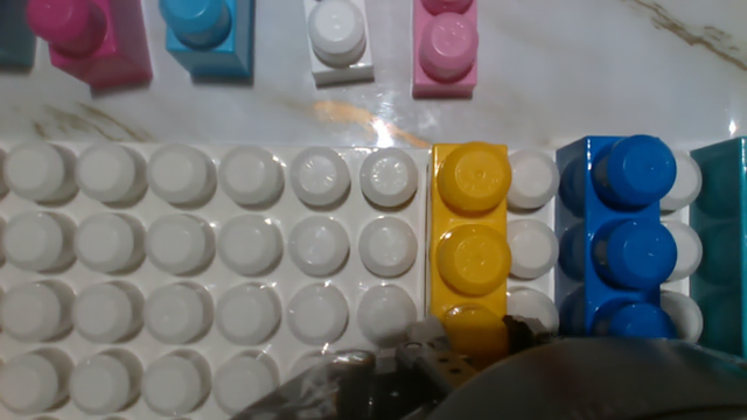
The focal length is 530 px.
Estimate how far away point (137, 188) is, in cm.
24.6
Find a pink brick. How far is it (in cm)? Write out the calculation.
Position in the image: (445, 54)
Opposite edges: (415, 48), (477, 49)
Size in pixels = √((477 - 415)² + (49 - 48)²) = 62 px
Actual size ≈ 2.9 cm
Depth = focal length × actual size / size in pixels = 530 × 2.9 / 62 = 24.8 cm
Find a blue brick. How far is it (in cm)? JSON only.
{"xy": [619, 169], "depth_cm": 20.2}
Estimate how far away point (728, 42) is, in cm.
28.1
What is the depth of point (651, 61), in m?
0.281
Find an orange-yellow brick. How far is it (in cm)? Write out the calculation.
Position in the image: (470, 182)
Opposite edges: (431, 254), (509, 254)
Size in pixels = 509 - 431 = 78 px
Actual size ≈ 2.9 cm
Depth = focal length × actual size / size in pixels = 530 × 2.9 / 78 = 19.7 cm
